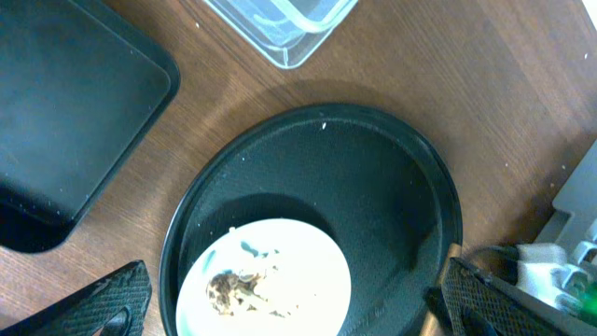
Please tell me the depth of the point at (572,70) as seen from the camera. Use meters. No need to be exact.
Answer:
0.45 meters
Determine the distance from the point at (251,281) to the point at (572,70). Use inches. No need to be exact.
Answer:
22 inches
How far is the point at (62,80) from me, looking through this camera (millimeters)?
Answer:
251 millimeters
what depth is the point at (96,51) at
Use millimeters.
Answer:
255 millimeters
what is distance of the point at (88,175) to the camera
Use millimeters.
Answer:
267 millimeters
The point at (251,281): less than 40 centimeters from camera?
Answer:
yes
